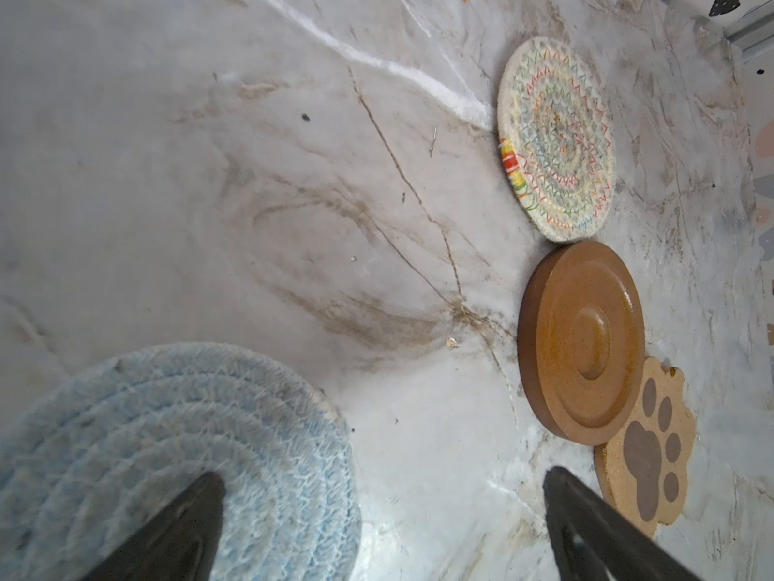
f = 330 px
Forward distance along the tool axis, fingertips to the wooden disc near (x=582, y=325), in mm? 105 mm
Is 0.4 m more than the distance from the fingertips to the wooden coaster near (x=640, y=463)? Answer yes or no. Yes
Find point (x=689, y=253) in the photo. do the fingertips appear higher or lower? Lower
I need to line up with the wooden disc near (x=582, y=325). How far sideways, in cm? 12.1 cm to the right
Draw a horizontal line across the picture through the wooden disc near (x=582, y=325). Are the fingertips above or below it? Below
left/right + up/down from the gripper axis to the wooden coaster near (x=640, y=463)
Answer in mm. 177 mm to the right, then 98 mm down
